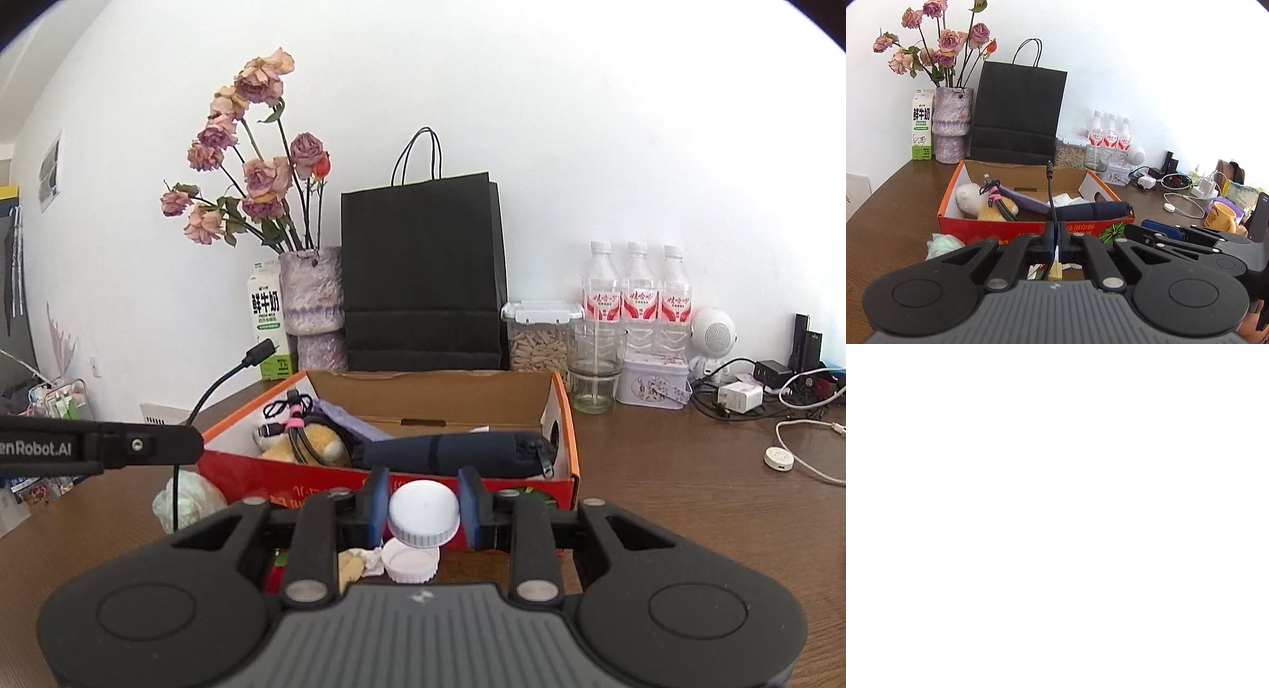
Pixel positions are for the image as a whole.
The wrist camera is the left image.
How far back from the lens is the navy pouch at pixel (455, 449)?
9.8 in
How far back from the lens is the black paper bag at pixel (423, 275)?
22.8 in
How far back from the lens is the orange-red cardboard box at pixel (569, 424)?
12.1 in
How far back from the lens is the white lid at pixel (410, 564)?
9.9 in
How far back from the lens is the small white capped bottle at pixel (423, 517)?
4.6 in
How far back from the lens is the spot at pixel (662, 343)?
21.3 in
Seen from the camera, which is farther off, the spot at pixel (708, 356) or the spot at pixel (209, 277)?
the spot at pixel (209, 277)
